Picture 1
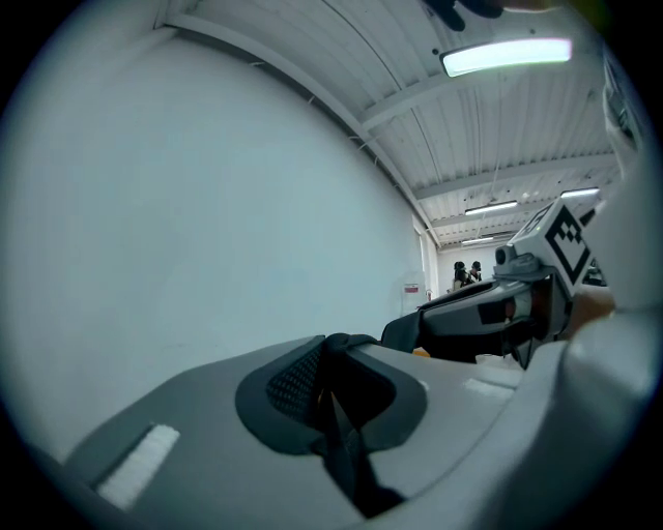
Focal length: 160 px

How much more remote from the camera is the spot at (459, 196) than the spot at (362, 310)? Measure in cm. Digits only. 137.0
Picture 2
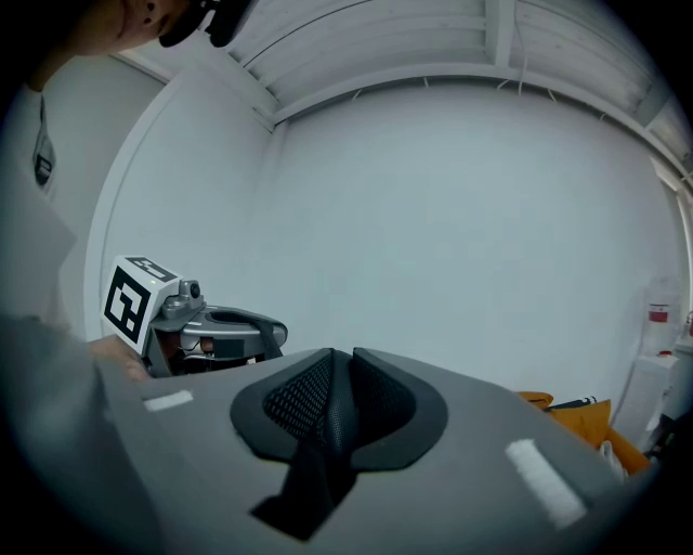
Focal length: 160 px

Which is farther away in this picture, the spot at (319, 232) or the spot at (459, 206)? spot at (319, 232)
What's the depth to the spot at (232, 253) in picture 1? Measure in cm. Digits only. 57.9
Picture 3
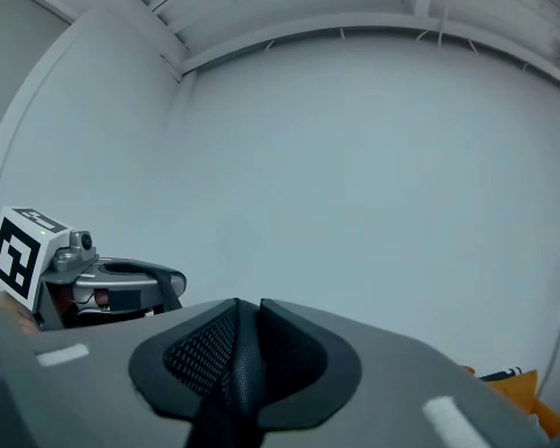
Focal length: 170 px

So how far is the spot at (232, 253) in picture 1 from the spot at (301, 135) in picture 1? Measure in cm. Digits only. 98.6
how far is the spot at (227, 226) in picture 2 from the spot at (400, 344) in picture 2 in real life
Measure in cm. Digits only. 134.2
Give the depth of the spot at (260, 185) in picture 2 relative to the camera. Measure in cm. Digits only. 118.2
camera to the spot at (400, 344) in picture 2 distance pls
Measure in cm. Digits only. 73.1
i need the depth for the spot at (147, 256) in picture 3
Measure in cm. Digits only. 102.0
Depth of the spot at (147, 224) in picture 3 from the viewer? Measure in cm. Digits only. 106.5
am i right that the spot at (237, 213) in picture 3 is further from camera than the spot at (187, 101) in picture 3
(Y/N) N
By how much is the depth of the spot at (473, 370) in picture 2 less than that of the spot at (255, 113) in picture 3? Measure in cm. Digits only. 40.5
